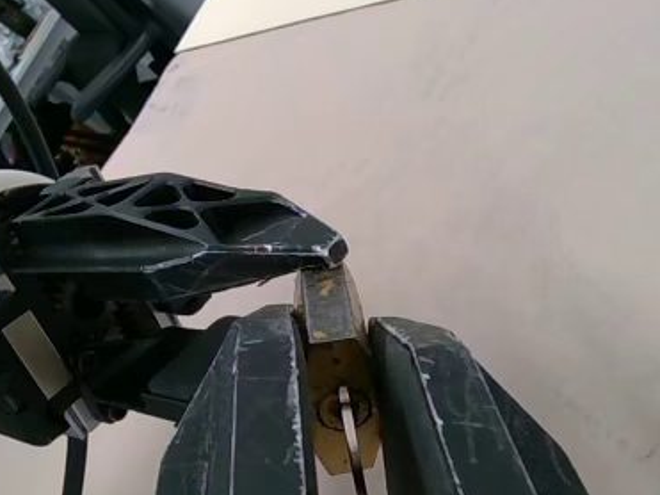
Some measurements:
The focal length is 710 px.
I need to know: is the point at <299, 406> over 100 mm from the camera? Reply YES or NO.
NO
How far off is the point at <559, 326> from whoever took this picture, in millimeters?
214 mm
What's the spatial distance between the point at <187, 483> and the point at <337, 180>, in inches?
11.5 in
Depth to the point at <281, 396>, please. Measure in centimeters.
7.3 cm
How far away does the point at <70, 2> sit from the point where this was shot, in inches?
48.3 in
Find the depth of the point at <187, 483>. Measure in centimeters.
6.4 cm
